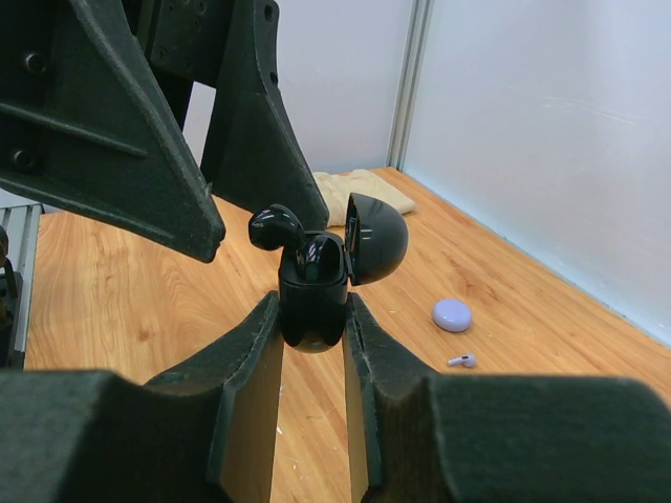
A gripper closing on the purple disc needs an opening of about 5 centimeters.
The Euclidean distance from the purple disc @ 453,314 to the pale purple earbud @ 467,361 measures 7 centimeters.
